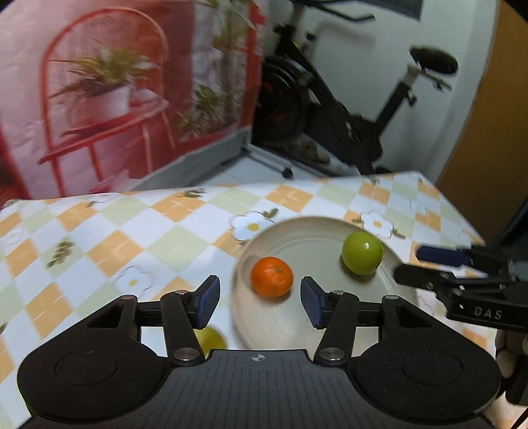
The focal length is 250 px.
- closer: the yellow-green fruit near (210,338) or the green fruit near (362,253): yellow-green fruit
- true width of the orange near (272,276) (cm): 3.9
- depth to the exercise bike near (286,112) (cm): 115.1
